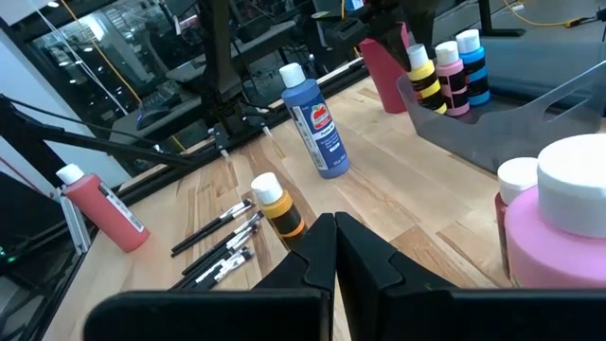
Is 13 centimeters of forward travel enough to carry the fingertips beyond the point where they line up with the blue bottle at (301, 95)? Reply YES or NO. NO
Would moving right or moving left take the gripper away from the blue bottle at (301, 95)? Right
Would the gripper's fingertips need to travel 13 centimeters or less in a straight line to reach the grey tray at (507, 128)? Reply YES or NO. NO
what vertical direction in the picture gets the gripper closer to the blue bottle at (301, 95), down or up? Up
